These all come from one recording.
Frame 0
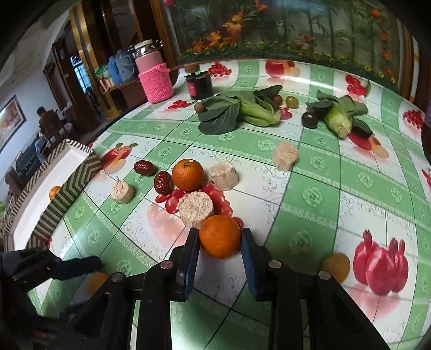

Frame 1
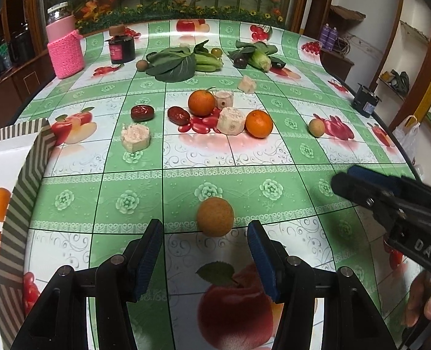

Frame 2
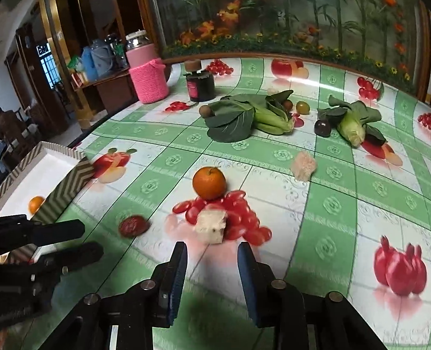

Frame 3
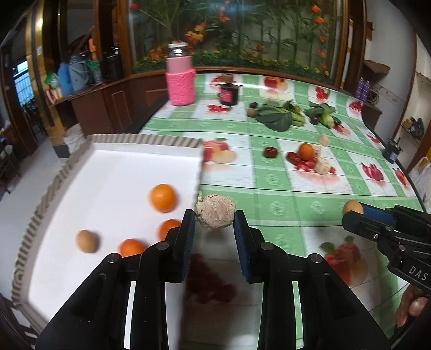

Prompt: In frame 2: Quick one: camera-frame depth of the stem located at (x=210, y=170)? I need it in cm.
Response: 17.8

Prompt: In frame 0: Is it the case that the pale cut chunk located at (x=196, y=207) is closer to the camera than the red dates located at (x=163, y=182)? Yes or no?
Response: yes

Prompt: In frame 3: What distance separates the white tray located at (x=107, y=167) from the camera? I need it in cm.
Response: 24.0

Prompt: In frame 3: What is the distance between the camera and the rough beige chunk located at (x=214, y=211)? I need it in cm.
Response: 11.6

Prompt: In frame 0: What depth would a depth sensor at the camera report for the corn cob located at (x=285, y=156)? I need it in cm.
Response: 15.5

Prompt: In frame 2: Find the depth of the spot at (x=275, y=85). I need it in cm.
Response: 40.2

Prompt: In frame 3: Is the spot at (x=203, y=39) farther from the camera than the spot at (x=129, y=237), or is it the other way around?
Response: spot at (x=203, y=39)

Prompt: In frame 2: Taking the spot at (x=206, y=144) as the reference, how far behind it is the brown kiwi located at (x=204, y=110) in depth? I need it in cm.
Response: 4.9

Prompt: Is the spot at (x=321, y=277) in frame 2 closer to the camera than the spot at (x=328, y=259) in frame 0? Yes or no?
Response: no

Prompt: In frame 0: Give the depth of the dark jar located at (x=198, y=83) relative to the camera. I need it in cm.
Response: 30.7

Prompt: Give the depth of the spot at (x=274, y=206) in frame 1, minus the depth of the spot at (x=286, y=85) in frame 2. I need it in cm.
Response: -23.5

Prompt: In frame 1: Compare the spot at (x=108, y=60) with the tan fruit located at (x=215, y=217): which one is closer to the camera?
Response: tan fruit located at (x=215, y=217)

